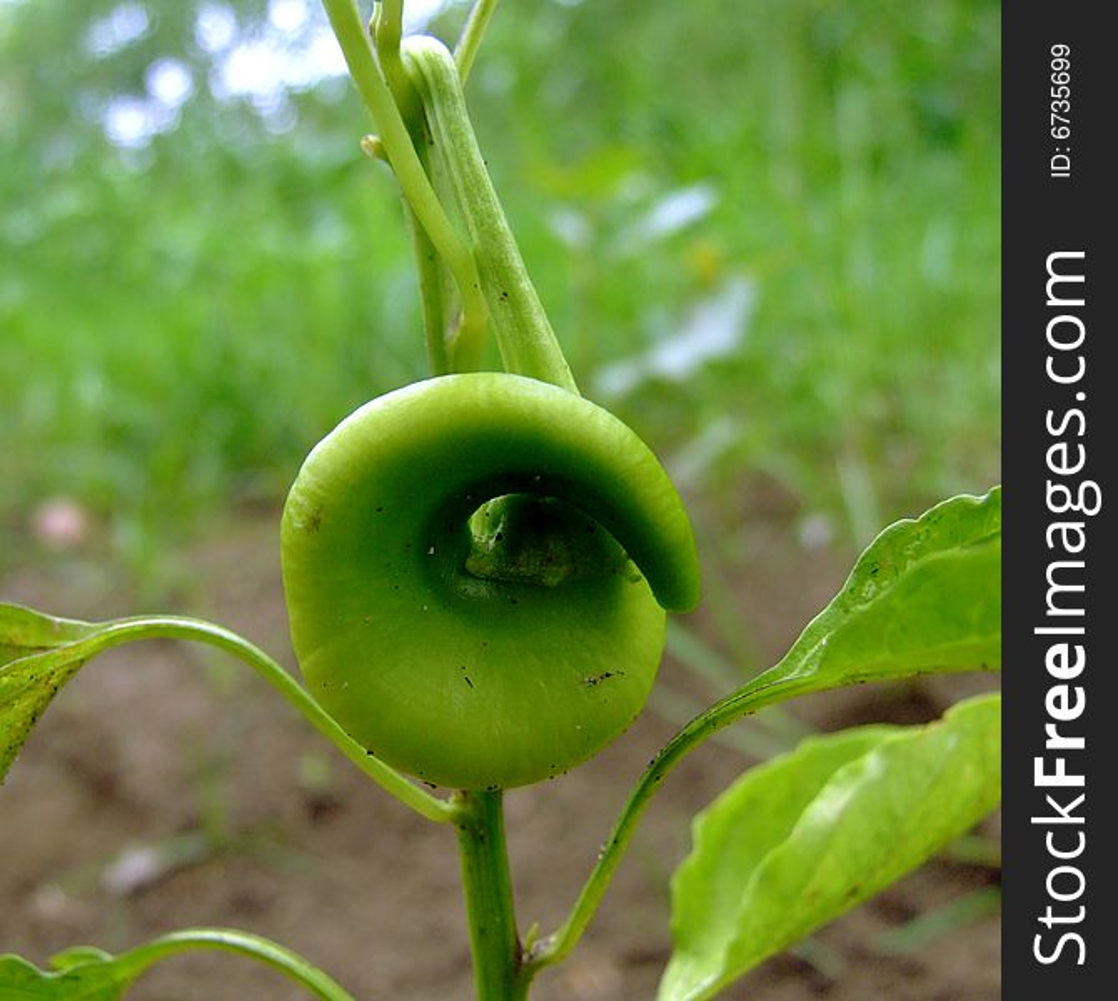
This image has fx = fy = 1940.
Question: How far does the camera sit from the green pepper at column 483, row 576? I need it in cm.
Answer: 21.4 cm.

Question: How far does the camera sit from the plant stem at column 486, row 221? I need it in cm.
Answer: 21.2 cm.

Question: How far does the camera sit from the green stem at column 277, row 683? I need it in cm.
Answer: 22.8 cm.

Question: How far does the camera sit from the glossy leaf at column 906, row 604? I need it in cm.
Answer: 21.1 cm.

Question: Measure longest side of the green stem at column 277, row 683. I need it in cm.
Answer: 4.6 cm.

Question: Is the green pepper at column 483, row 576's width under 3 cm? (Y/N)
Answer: N.

